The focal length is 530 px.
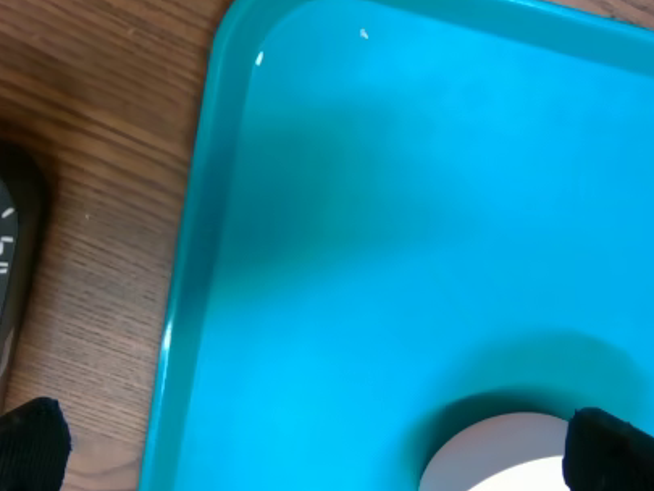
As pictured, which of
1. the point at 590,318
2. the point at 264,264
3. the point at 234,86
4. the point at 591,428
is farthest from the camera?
the point at 590,318

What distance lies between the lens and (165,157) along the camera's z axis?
8.64 inches

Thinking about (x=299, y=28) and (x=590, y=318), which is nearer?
(x=299, y=28)

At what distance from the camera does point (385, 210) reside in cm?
23.3

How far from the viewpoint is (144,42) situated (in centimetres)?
20.4

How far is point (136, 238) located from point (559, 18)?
0.194 meters

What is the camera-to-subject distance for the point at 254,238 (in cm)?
23.3

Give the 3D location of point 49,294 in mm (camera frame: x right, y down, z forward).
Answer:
(-127, 23, 237)

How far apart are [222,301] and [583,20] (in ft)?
0.619

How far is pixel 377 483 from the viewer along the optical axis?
28.6cm

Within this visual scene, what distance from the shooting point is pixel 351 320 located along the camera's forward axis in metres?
0.250

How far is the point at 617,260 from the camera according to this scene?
9.78 inches

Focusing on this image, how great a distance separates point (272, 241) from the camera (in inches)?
9.20

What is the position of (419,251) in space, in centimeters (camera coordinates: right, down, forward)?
(4.2, 0.3, 24.0)

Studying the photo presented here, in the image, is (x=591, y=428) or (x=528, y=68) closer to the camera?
(x=591, y=428)

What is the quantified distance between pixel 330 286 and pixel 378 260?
0.025 metres

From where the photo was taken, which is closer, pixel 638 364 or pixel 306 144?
pixel 306 144

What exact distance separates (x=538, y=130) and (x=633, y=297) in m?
0.100

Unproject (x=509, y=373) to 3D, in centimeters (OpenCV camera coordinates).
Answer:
(9.2, 6.5, 26.7)

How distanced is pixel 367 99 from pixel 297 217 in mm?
58

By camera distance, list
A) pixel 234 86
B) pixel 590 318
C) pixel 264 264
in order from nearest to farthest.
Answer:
1. pixel 234 86
2. pixel 264 264
3. pixel 590 318

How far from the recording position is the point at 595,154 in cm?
23.0

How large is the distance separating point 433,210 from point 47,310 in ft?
0.599
